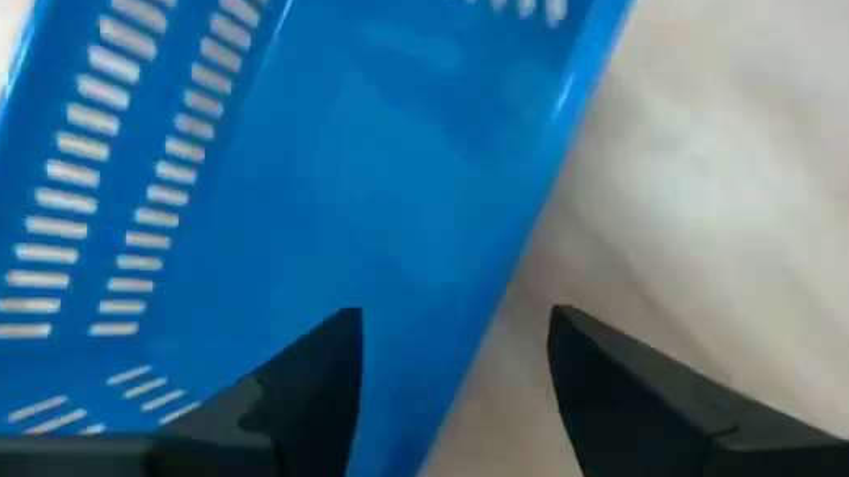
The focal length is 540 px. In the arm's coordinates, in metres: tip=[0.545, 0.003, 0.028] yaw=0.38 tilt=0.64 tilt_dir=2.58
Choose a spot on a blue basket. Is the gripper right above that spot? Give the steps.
Blue basket: pixel (276, 148)
Going straight down, the gripper lands at: (494, 327)
Gap right in the picture: about -0.059 m
Gap up in the picture: about 0.050 m
Picture right, in the arm's axes = (cos(yaw), sin(yaw)) = (cos(0.38), sin(0.38)) = (0.929, 0.371)
Picture up, in the arm's axes = (-sin(yaw), cos(yaw)) = (-0.371, 0.929)
Move = gap right * picture right + gap up * picture up = -0.059 * (0.929, 0.371) + 0.050 * (-0.371, 0.929) = (-0.073, 0.025) m
Target = tip + move = (0.545, 0.003) + (-0.073, 0.025) = (0.472, 0.028) m
Distance to move = sqrt((-0.073)^2 + 0.025^2) = 0.077 m
Lined up (within 0.02 m)? 0.077 >= 0.02, so no
